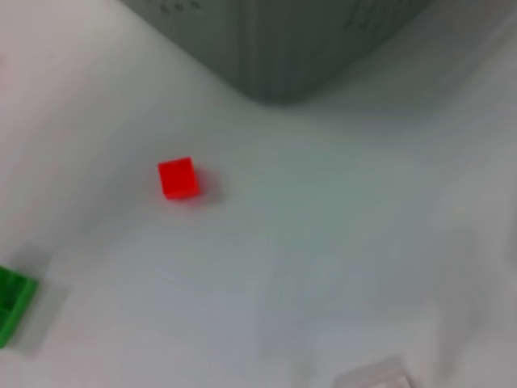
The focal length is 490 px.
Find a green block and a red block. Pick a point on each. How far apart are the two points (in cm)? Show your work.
Green block: pixel (12, 307), depth ~ 21.0 cm
Red block: pixel (178, 179), depth ~ 22.2 cm
Difference in the image plane ~ 8.8 cm
Depth difference = 22.2 - 21.0 = 1.2 cm
Total distance = sqrt(difference in the image plane**2 + depth difference**2) = sqrt(8.8**2 + 1.2**2) = 8.9 cm
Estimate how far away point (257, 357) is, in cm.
21.2
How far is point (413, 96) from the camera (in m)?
0.249
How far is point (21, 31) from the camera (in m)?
0.257
